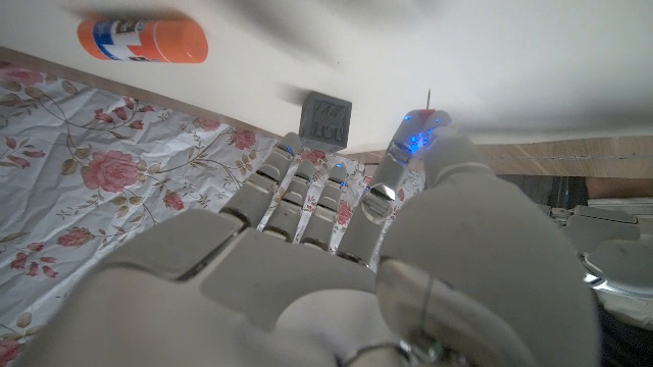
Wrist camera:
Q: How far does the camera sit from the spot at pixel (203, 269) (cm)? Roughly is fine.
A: About 6 cm
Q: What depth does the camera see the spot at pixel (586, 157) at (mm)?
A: About 358 mm
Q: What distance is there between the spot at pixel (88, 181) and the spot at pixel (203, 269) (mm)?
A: About 578 mm
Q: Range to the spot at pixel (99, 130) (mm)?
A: About 445 mm
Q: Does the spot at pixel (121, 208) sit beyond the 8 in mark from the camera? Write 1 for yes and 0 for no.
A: 1
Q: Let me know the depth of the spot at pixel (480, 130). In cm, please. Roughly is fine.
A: About 32 cm
